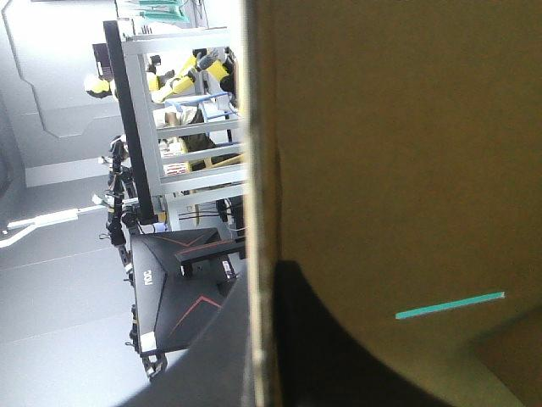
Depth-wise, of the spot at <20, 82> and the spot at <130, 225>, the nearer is the spot at <130, 225>.
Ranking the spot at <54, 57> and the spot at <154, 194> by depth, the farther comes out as the spot at <54, 57>.
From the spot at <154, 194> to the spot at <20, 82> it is 3.68 m.
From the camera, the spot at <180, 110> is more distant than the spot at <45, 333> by 0.50 m.
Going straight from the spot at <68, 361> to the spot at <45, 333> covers 0.35 m.
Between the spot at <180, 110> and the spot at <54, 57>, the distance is 2.09 m.
